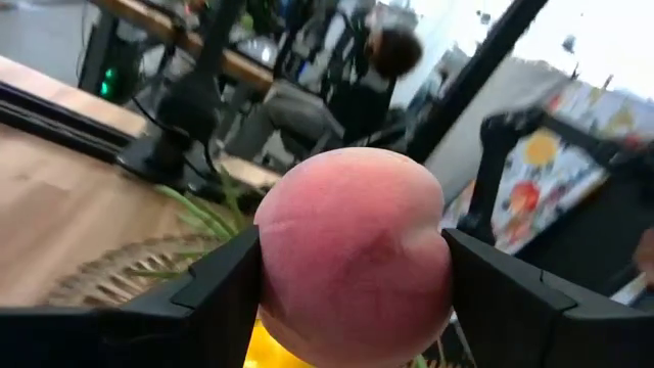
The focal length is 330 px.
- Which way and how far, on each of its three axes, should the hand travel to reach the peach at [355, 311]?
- left: 0.3 centimetres, down: 0.3 centimetres, back: 2.9 centimetres
